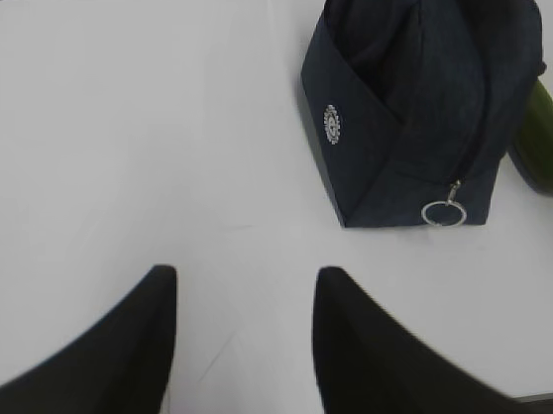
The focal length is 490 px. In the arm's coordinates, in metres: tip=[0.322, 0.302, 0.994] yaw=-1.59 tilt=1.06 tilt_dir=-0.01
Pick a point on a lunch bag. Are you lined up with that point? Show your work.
Lunch bag: at (419, 77)
Going straight down, the gripper lands: below the image
Offset right in the image ≈ 0.107 m
Offset up in the image ≈ 0.184 m
Image right, in the arm's axes = (cos(yaw), sin(yaw)) = (cos(-1.59), sin(-1.59)) = (-0.019, -1.000)
Image up, in the arm's axes = (-sin(yaw), cos(yaw)) = (1.000, -0.019)
Move = offset right × image right + offset up × image up = 0.107 × (-0.019, -1.000) + 0.184 × (1.000, -0.019) = (0.182, -0.110) m
New position = tip + move = (0.322, 0.302) + (0.182, -0.110) = (0.504, 0.192) m
Distance to move = √(0.182² + (-0.110)²) = 0.213 m
Lined up (within 0.02 m)? 0.213 ≥ 0.02, so no
